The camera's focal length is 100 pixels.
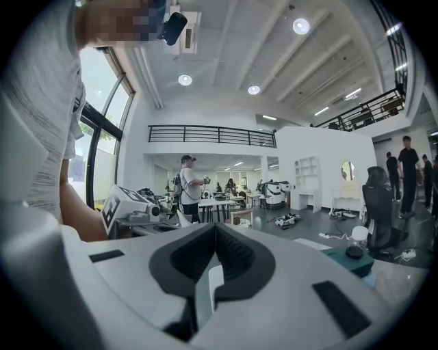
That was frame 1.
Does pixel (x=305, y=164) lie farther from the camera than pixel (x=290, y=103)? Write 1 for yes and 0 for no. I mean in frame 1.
0
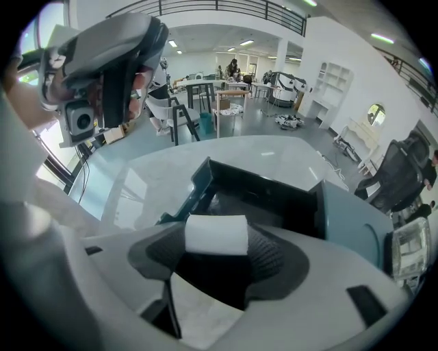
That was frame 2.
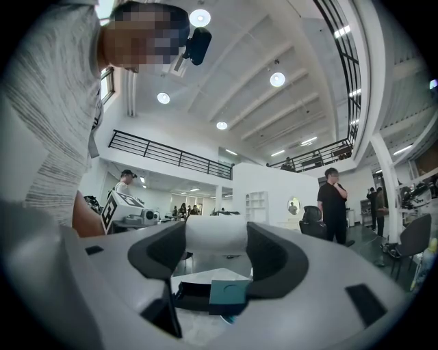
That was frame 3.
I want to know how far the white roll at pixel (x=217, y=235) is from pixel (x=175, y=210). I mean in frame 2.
0.12 metres.
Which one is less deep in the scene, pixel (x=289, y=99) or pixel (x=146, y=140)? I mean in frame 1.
Pixel (x=146, y=140).
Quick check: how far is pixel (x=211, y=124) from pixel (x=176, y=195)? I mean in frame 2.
1.55 metres.
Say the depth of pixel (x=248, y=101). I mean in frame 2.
2.88 metres.
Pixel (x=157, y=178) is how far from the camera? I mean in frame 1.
5.04 metres.
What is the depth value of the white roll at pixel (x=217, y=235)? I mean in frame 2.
0.08 metres.
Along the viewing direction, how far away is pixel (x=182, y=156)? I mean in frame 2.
0.25 metres.
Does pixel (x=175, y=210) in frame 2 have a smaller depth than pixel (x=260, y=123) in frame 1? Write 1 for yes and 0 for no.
1
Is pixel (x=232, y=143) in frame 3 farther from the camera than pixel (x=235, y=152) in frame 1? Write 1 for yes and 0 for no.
1
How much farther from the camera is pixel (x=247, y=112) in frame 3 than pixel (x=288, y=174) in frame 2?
4.69 metres.
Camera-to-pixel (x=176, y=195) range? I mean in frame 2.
0.19 metres.
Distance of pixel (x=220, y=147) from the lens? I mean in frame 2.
0.27 metres.
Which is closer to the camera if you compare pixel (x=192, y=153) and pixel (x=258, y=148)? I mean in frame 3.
Pixel (x=192, y=153).
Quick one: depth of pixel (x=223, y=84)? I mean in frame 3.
3.73 metres.
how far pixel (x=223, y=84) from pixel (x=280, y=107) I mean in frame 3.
3.16 metres.
